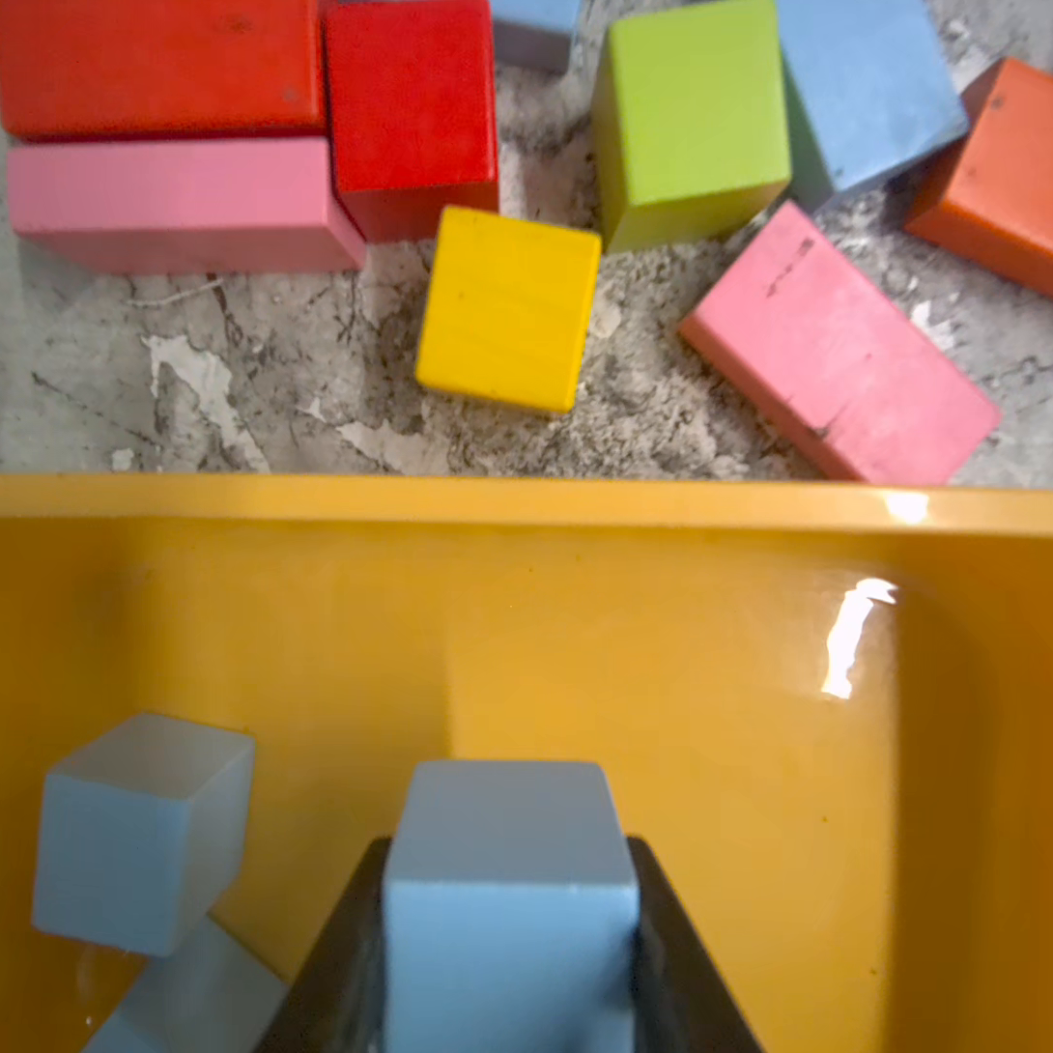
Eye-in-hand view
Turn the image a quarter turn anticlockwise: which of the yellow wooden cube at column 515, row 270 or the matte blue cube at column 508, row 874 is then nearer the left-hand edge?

The yellow wooden cube.

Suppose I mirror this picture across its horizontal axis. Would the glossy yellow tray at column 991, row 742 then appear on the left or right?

Right.

